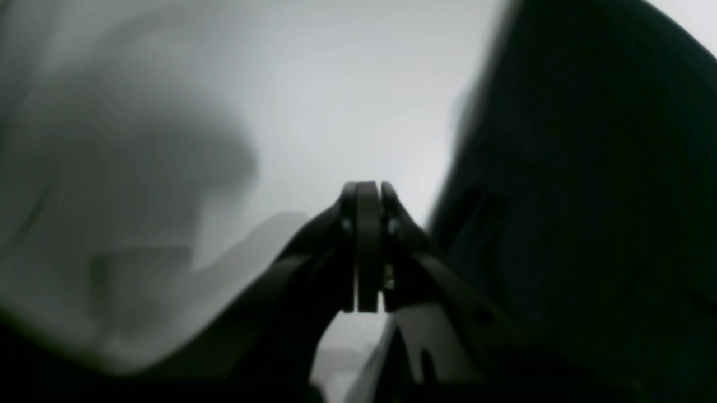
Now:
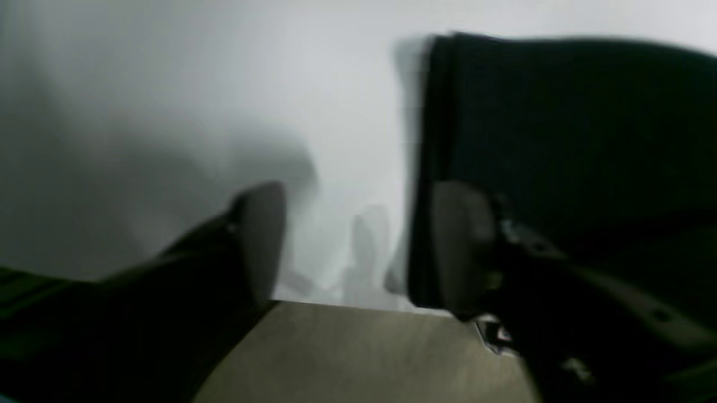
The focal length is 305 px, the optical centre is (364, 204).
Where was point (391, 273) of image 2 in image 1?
[352, 388]
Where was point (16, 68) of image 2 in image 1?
out of view
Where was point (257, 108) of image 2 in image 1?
[260, 177]
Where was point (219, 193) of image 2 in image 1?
[180, 252]
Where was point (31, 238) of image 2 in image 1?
out of view
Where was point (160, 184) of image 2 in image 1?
[107, 223]
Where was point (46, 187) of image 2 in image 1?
out of view
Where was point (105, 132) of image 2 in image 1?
[61, 145]
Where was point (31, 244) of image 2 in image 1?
out of view
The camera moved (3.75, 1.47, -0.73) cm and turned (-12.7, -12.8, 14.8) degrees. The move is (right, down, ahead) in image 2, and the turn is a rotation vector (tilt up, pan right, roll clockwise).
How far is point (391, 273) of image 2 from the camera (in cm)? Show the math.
Same point in image 1: (352, 388)
Lens distortion: small
With the camera's turn undone = (352, 388) rotated by (12.7, 12.8, -14.8) degrees = (454, 299)
Disparity in x = 454 - 391 = 63 px
Pixels from centre = 454 - 364 = 90 px
Depth = (focal length * move right - pixels from centre * move ahead) / disparity = (305 * 3.75 - 90 * (-0.73)) / 63 = (1143.75 - (-65.7)) / 63 = 1209.45 / 63 = 19.2 cm
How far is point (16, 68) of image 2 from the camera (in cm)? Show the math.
Same point in image 1: out of view, so can't triangulate
Estimated depth: about 20.8 cm
